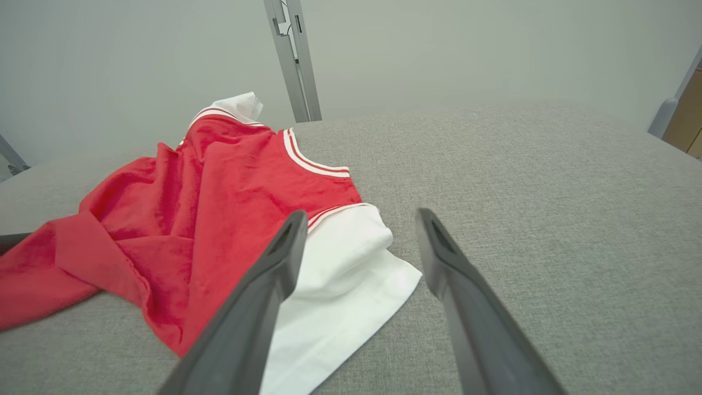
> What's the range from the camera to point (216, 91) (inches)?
Approximately 28.0 inches
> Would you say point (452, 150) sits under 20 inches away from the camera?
Yep
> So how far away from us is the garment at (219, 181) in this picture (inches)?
Approximately 10.0 inches
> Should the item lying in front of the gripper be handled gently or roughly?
Gently
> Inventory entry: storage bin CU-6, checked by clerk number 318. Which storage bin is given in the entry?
The storage bin is CU-6.
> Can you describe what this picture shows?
A crumpled red and white sleeveless garment with striped trim lies on a grey fabric-like surface, with two dark gripper fingers in front of it.
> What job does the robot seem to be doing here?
Handling or folding a garment
